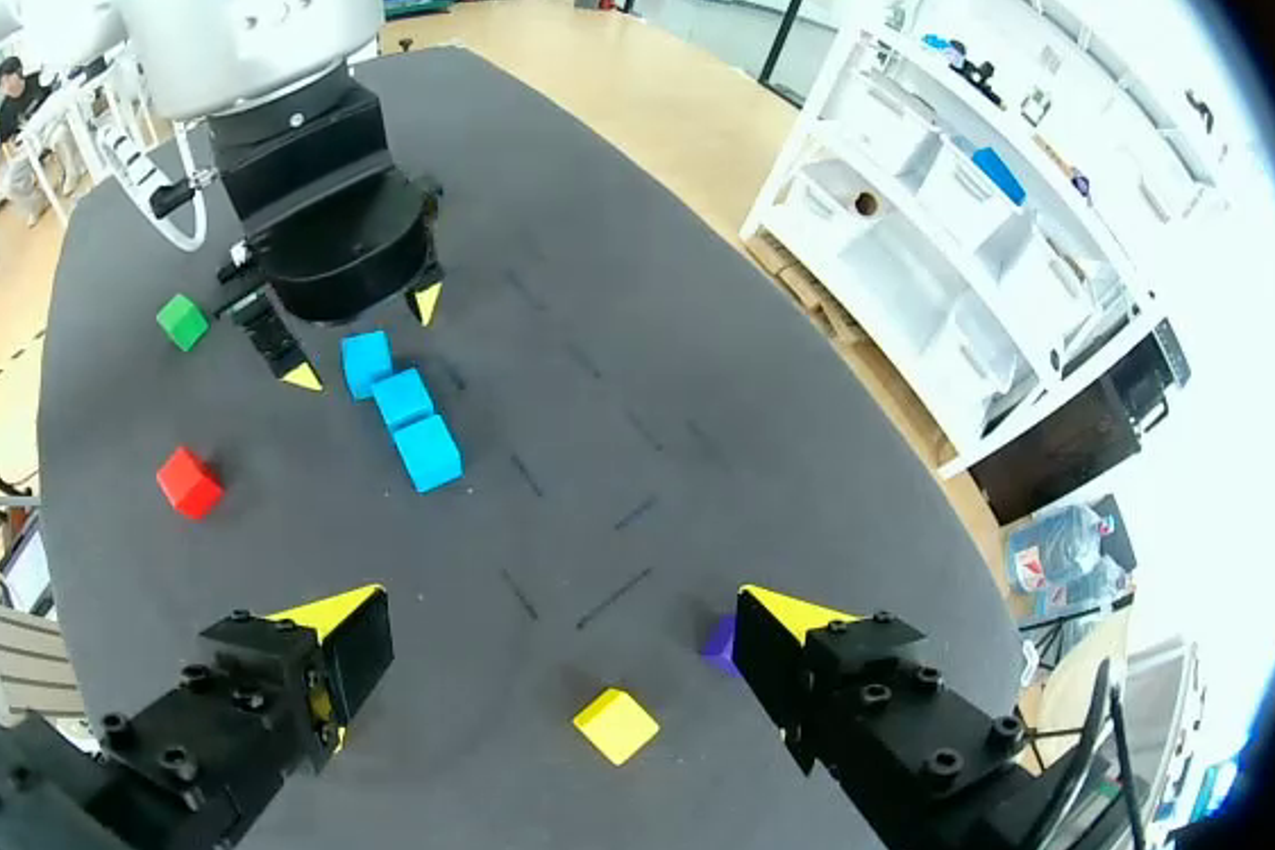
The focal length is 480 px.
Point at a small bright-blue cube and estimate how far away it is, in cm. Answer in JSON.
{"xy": [400, 397], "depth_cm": 27.1}
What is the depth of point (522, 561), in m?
0.268
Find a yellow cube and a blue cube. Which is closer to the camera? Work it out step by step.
Yellow cube: pixel (613, 724), depth: about 20.5 cm
Blue cube: pixel (425, 443), depth: about 26.0 cm
Comparison: 20.5 < 26.0
Answer: yellow cube
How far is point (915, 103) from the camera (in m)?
0.880
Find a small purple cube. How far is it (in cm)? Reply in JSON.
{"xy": [718, 651], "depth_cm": 24.2}
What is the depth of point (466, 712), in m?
0.223
